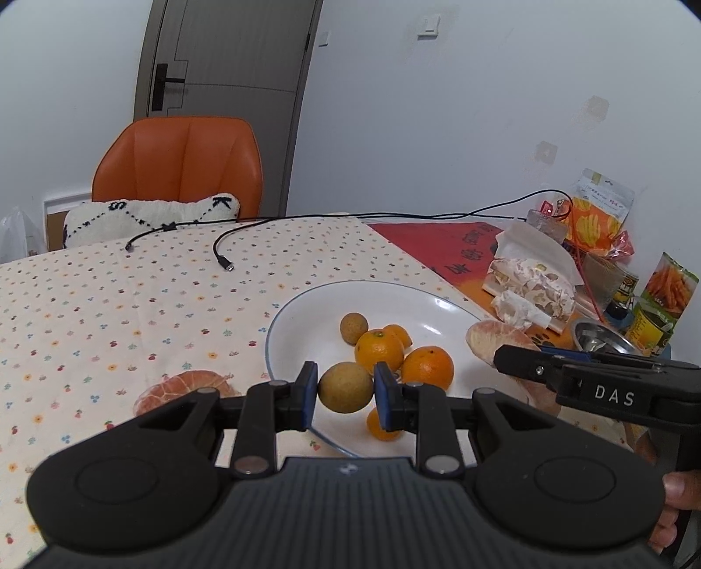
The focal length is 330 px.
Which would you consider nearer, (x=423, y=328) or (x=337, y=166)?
(x=423, y=328)

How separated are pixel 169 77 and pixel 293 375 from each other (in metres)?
1.600

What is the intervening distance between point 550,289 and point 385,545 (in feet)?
1.438

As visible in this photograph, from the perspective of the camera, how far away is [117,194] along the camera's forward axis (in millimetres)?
664

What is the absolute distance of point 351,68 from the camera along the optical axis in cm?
121.4

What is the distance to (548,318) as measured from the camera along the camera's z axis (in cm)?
35.6

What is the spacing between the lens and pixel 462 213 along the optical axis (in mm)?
959

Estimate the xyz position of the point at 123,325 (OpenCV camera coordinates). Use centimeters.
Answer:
(-21.0, 3.1, 25.1)

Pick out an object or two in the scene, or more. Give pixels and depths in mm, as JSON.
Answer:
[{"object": "white plate", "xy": [307, 302], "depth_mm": 280}, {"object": "dotted cloth", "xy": [110, 298], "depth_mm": 277}, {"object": "small round brown fruit", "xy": [345, 386], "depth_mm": 144}, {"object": "red mat", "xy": [443, 245], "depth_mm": 592}, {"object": "orange chair", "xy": [180, 162], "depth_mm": 750}]

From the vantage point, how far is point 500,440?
6.5cm

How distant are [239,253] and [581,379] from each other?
0.399 m

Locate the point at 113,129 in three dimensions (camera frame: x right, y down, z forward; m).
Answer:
(-1.099, -0.764, 1.086)

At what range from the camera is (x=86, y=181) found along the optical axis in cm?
112.0

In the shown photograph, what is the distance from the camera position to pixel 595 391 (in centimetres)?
11.4

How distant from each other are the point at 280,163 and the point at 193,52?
82.2cm

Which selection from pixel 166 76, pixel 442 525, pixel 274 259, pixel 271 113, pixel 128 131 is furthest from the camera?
pixel 271 113

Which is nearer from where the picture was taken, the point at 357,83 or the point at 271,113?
the point at 357,83

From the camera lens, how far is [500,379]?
0.813 feet
